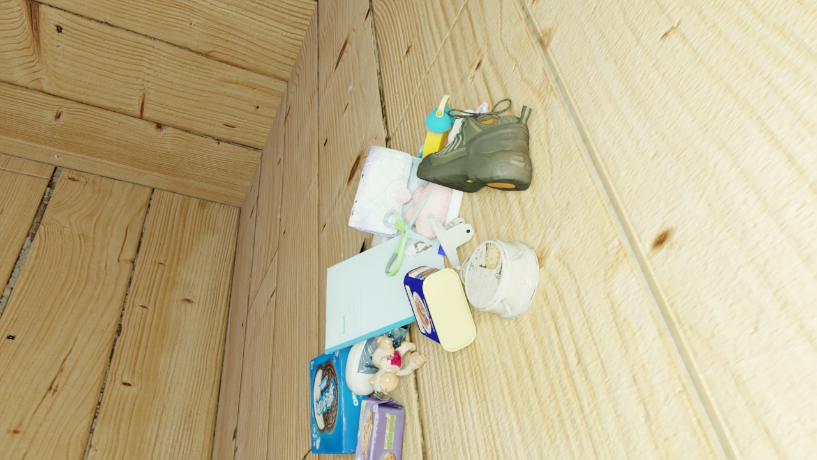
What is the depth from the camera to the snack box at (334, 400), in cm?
117.0
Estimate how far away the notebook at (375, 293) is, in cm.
101.9
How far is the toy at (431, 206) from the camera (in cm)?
100.4
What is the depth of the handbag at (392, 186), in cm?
109.1
